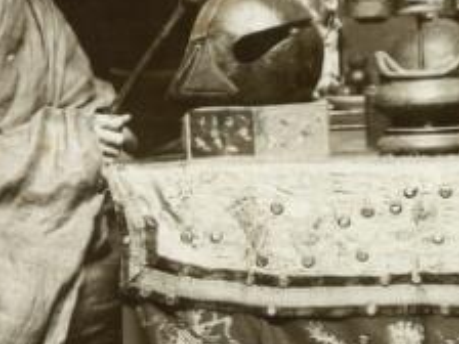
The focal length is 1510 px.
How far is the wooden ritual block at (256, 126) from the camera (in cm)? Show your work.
Opposite edges: (182, 136), (329, 128)
Actual size ≈ 31.1 cm
Size in the image = sqrt((329 - 182)^2 + (136 - 128)^2) = 147 px
Depth = focal length * actual size / size in the image = 1510 * 31.1 / 147 = 319.5 cm
